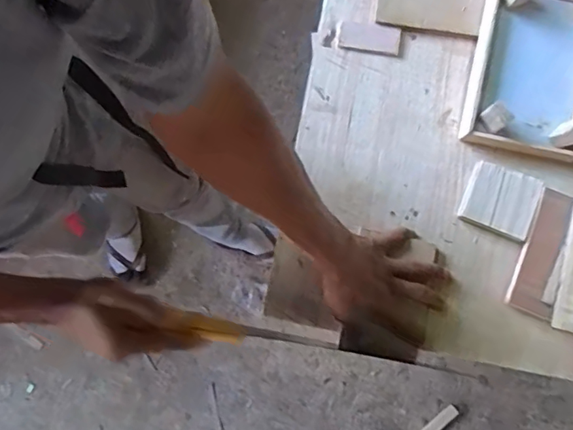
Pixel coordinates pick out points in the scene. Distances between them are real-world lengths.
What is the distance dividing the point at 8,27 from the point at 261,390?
4.141 feet

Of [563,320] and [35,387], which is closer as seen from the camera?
[563,320]

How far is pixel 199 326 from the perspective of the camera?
0.49m

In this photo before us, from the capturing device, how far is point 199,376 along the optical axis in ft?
4.46

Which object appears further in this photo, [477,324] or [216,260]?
[216,260]

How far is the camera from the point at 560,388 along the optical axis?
1.39 metres

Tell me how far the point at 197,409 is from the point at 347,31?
1.10 m

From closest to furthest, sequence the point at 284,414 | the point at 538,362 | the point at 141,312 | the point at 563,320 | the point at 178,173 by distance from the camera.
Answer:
the point at 141,312 < the point at 563,320 < the point at 538,362 < the point at 178,173 < the point at 284,414

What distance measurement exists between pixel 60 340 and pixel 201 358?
1.332ft

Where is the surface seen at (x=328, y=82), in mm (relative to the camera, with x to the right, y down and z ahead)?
(55, -174, 640)

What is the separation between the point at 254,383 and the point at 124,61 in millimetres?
1221

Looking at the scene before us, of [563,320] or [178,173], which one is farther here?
[178,173]

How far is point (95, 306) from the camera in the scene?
46.1cm

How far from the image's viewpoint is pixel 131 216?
4.549ft

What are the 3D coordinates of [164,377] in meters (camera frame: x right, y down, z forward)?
(-0.341, 0.453, 1.351)

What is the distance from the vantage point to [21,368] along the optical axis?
1368 mm

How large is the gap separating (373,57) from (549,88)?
22.3 centimetres

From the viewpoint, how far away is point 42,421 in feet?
4.41

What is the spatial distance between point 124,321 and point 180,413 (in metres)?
0.99

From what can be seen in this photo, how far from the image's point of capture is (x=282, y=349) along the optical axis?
4.486 feet

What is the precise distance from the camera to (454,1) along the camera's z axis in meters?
0.65

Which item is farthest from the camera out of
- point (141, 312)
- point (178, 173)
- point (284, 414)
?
point (284, 414)

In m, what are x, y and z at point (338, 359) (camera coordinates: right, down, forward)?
(0.145, 0.404, 1.364)
